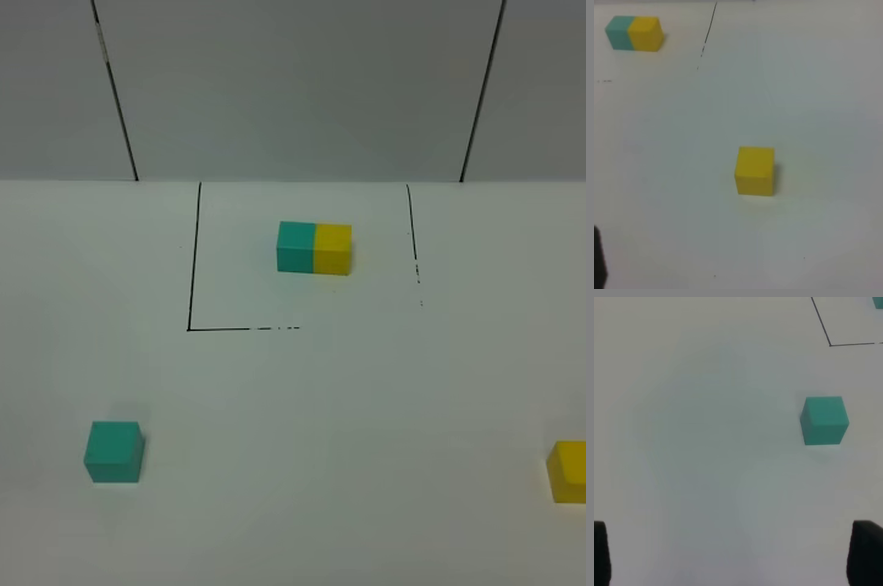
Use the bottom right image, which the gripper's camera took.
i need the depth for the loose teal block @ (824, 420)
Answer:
13.7 in
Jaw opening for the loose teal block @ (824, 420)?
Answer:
1.9 in
